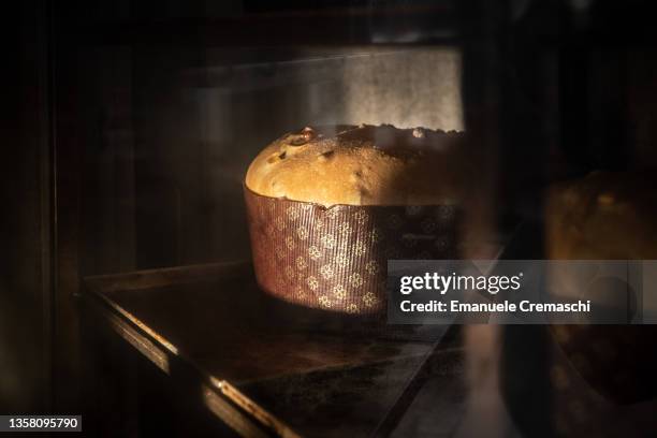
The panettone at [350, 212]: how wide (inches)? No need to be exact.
about 8 inches
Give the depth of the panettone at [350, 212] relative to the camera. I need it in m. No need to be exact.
about 0.91 meters
